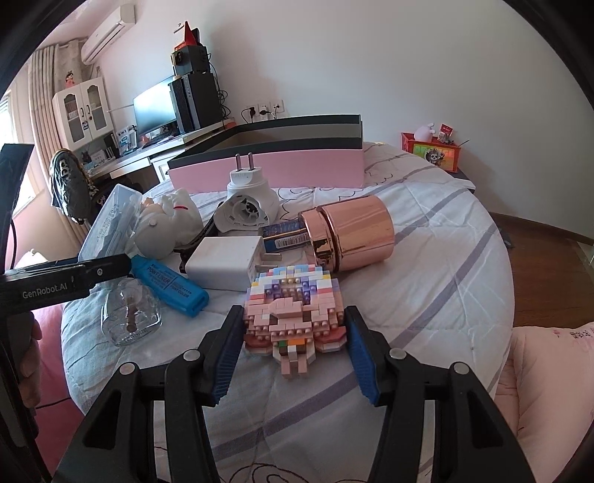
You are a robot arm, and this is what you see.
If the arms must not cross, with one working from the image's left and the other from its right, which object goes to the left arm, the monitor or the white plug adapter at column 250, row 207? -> the monitor
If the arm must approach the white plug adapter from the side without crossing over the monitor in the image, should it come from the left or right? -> right
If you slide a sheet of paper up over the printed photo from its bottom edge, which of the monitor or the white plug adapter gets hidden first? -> the white plug adapter
